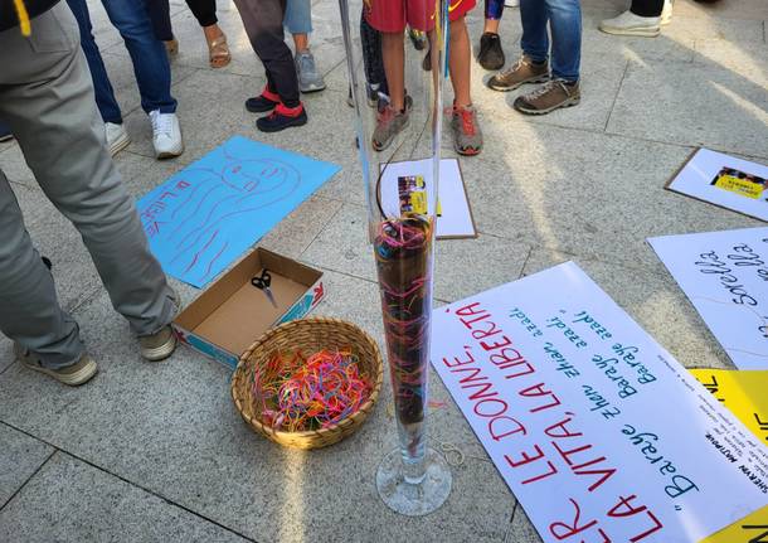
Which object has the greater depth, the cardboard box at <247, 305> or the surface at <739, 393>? The cardboard box at <247, 305>.
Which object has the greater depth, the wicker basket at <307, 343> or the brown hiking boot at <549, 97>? The brown hiking boot.
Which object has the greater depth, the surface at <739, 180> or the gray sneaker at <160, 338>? The surface at <739, 180>.
